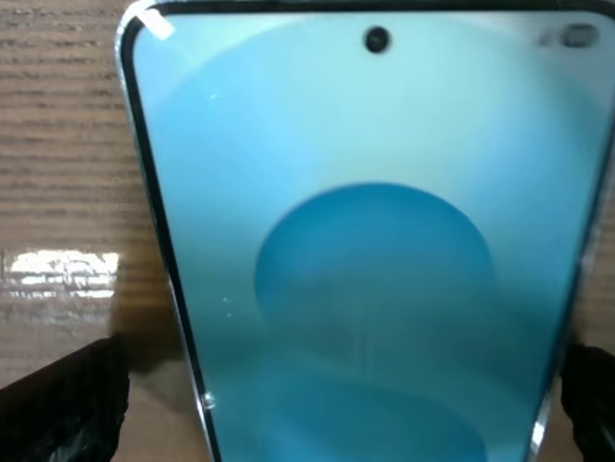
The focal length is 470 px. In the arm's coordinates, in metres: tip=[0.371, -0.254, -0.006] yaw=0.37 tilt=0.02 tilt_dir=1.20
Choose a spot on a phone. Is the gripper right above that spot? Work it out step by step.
Phone: pixel (377, 132)
Where the gripper would land: (350, 369)
Gap right in the picture ≈ 0.004 m
Gap up in the picture ≈ 0.051 m
Picture right, in the arm's axes = (cos(yaw), sin(yaw)) = (cos(0.37), sin(0.37)) = (0.932, 0.362)
Picture up, in the arm's axes = (-sin(yaw), cos(yaw)) = (-0.362, 0.932)
Move = gap right × picture right + gap up × picture up = 0.004 × (0.932, 0.362) + 0.051 × (-0.362, 0.932) = (-0.015, 0.049) m
Goal = tip + move = (0.371, -0.254) + (-0.015, 0.049) = (0.356, -0.205) m
Distance to move = √((-0.015)² + 0.049²) = 0.051 m
Lined up (within 0.02 m)? 0.051 ≥ 0.02, so no
